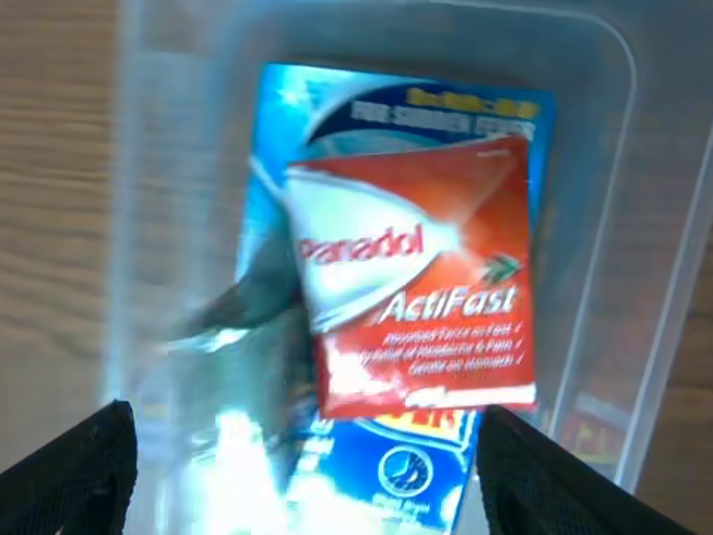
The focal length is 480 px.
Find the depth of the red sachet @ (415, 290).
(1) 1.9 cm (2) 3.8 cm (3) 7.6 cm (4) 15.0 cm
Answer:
(4)
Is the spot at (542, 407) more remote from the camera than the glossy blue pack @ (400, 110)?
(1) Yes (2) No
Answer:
(1)
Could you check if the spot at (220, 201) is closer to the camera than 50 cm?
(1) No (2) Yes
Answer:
(2)
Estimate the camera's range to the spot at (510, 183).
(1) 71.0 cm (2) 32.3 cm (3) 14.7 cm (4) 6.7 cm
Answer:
(3)
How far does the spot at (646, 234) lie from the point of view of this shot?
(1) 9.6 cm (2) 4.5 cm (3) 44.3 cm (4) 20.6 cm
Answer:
(4)
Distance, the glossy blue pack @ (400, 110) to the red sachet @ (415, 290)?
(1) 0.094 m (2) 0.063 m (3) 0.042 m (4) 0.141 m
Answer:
(2)
